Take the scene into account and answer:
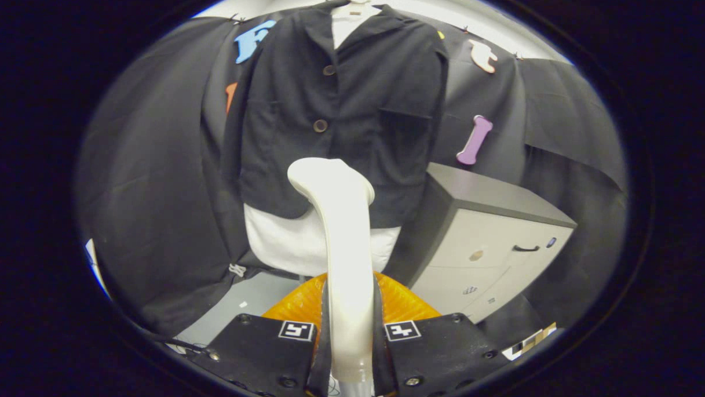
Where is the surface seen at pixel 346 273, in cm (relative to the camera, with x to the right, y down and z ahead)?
(-0.4, 5.2, 10.5)

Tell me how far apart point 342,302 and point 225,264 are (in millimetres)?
377

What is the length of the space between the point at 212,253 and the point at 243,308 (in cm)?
14.9

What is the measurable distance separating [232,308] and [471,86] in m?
0.619

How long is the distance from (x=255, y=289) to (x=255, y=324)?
33.0 cm

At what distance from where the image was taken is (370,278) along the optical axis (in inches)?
4.19

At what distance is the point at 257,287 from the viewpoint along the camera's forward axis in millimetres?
306

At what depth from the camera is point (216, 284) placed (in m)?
0.273

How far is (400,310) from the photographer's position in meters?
0.079

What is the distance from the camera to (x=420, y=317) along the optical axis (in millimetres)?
69

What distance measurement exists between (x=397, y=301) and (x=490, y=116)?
13.73 inches

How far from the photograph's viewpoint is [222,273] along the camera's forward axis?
0.989 feet

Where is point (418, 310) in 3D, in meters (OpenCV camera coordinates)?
(0.035, 0.068, 0.077)

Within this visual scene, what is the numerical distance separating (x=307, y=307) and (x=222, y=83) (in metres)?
0.407

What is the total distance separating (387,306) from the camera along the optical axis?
8.5cm

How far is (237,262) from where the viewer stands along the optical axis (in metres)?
0.349

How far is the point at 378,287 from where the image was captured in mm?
105

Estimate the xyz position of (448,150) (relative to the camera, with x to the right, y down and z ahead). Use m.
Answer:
(0.150, -0.086, 0.256)
